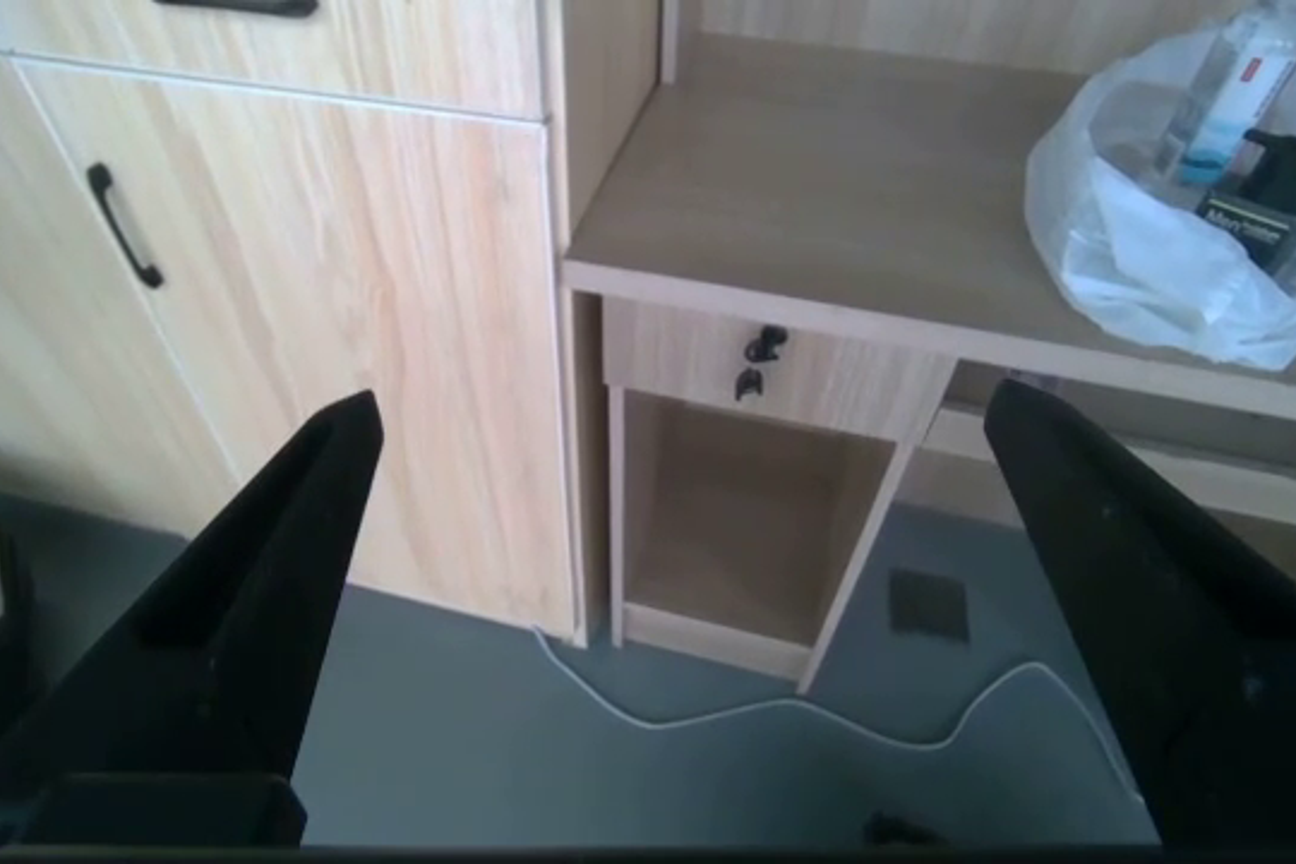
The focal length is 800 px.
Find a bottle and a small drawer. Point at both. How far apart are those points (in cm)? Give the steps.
Bottle: at (1261, 46), depth ≈ 57.8 cm
Small drawer: at (843, 385), depth ≈ 67.9 cm
Difference across the image ≈ 36.6 cm
Depth difference = 67.9 − 57.8 = 10.1 cm
Straight-line distance = √(difference across the image² + depth difference²) = √(36.6² + 10.1²) = 38.0 cm
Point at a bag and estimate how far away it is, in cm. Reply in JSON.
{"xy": [1153, 272], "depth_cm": 54.0}
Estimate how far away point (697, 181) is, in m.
0.721
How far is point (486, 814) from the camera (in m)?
1.009
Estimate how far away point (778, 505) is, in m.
1.158
